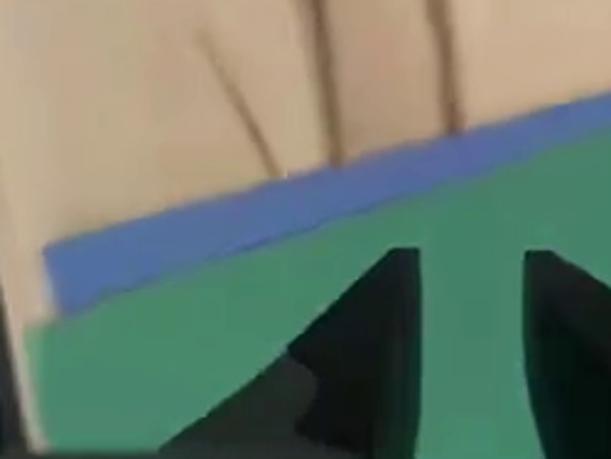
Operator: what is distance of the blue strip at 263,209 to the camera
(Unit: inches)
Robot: ~8.3 inches.
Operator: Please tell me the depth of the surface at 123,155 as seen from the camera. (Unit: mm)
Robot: ~221 millimetres.
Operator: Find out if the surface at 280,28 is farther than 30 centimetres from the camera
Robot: No.
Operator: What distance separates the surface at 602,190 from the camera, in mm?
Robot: ~190 millimetres.
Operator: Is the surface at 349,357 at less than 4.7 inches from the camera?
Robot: Yes.
